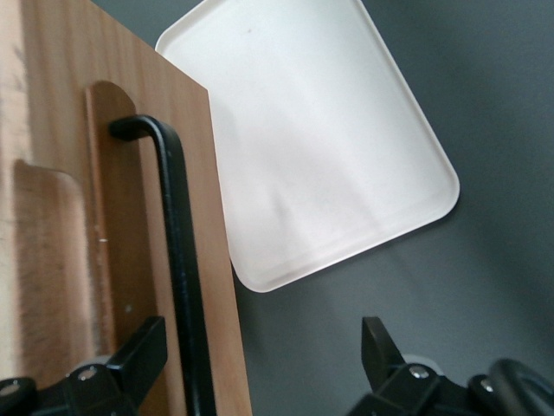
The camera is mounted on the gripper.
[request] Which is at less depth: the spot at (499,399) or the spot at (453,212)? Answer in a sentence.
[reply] Looking at the spot at (499,399) and the spot at (453,212), the camera sits closer to the spot at (499,399).
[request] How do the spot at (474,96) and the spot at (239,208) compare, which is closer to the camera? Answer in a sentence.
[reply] Of the spot at (474,96) and the spot at (239,208), the camera is closer to the spot at (474,96).
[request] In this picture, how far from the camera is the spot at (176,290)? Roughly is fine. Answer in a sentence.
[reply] The estimated depth of the spot at (176,290) from the camera is 13 cm.
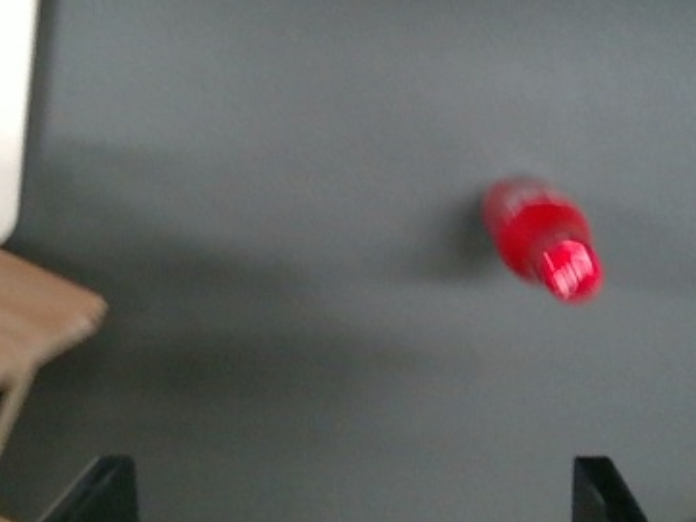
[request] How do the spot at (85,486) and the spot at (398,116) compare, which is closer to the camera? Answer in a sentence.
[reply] Of the spot at (85,486) and the spot at (398,116), the camera is closer to the spot at (85,486).
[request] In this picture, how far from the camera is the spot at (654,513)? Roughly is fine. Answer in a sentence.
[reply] The estimated depth of the spot at (654,513) from the camera is 57 cm.
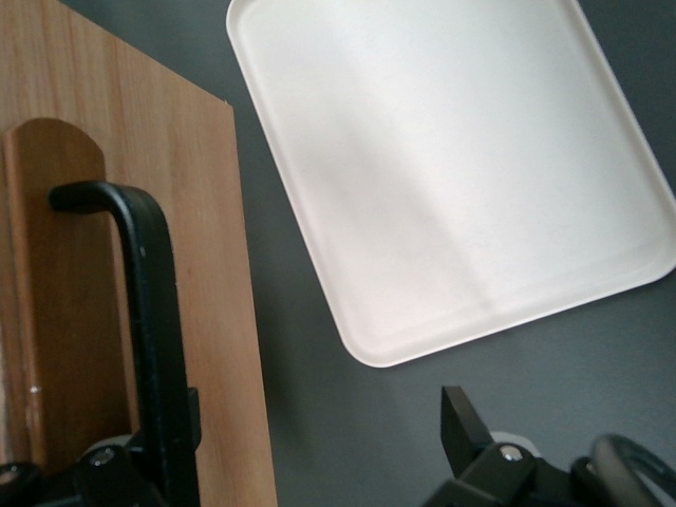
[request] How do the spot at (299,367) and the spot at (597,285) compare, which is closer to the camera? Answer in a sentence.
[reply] Of the spot at (299,367) and the spot at (597,285), the camera is closer to the spot at (597,285).
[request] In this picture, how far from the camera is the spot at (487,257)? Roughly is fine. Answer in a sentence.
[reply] The estimated depth of the spot at (487,257) from the camera is 33 cm.
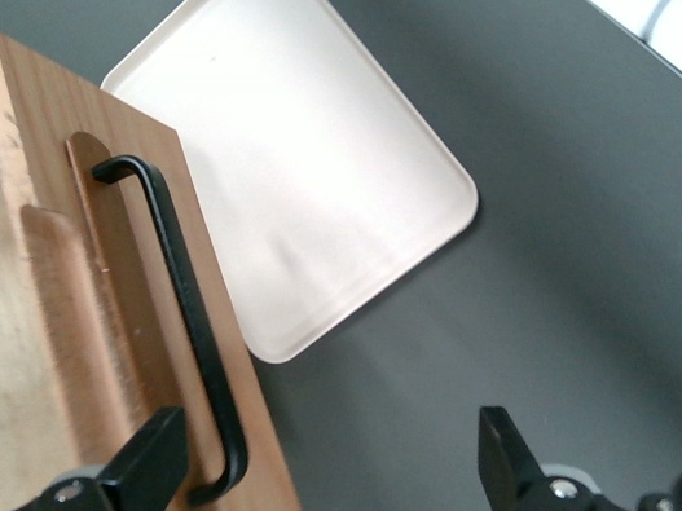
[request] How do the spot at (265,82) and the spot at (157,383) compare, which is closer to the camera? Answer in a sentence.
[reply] Of the spot at (265,82) and the spot at (157,383), the camera is closer to the spot at (157,383).
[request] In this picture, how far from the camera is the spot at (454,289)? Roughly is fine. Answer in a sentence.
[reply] The estimated depth of the spot at (454,289) from the camera is 46 cm.
